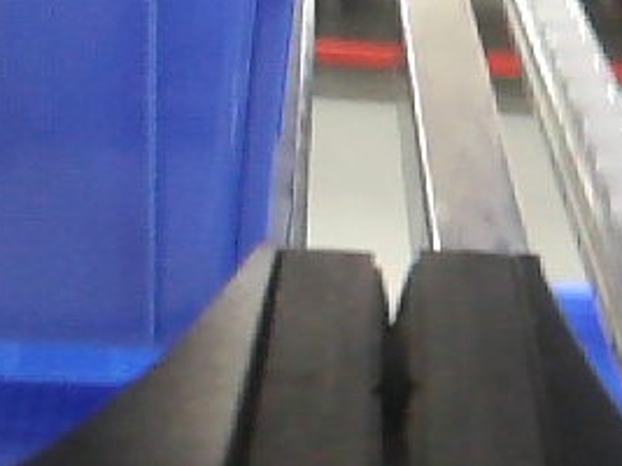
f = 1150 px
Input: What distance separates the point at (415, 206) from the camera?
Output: ~0.475 metres
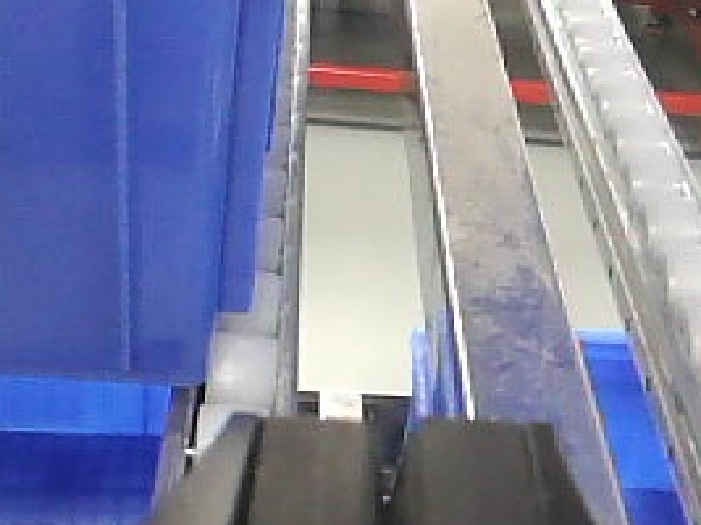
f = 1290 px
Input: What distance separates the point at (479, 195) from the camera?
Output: ~0.463 metres
